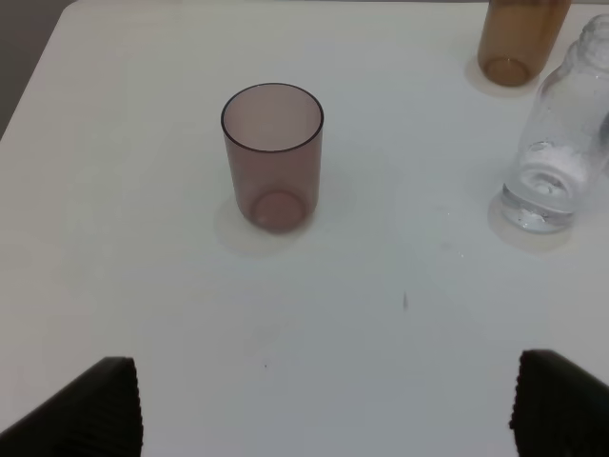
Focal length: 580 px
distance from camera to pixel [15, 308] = 42cm.
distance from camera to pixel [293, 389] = 38cm.
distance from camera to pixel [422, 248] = 45cm.
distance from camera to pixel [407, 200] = 49cm.
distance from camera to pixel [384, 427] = 36cm.
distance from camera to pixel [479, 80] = 59cm.
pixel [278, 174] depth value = 41cm.
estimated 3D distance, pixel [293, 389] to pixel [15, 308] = 21cm.
